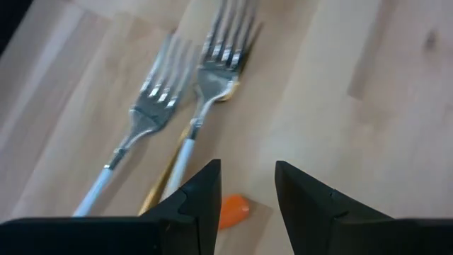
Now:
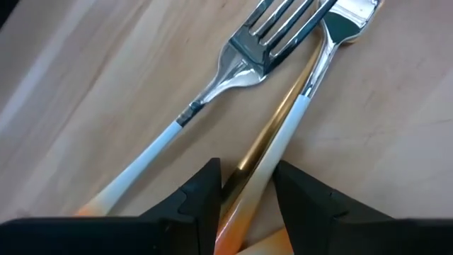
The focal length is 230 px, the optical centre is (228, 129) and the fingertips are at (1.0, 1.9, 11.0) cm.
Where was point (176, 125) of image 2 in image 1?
[108, 169]
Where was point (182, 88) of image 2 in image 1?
[107, 144]
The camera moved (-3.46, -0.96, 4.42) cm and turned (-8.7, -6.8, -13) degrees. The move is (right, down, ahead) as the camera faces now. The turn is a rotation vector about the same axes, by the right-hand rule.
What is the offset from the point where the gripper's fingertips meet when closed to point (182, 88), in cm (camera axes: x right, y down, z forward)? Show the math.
In image 1: (107, 144)
Lens distortion: small
Without the rotation = (107, 144) rotated by (8.7, 6.8, 13) degrees = (142, 86)
Disparity in x = 142 - 182 = -40 px
Pixels from centre = 142 - 228 = -86 px
Depth = (focal length · move right - pixels from centre · move ahead) / disparity = (230 · (-3.46) - (-86) · 4.42) / (-40) = (-795.8 - (-380.12)) / (-40) = -415.68 / (-40) = 10.4 cm
Right of the camera = (x - centre x) · depth / focal length = (182 - 228) · 10.4 / 230 = -2.1 cm
Down from the camera = (y - centre y) · depth / focal length = (88 - 129) · 10.4 / 230 = -1.9 cm
From the fingertips = (right, down, depth) - fingertips = (-2.1, -1.9, 10.4) - (1.0, 1.9, 11.0) = (-3.1, -3.8, -0.6) cm
Between the fingers? no
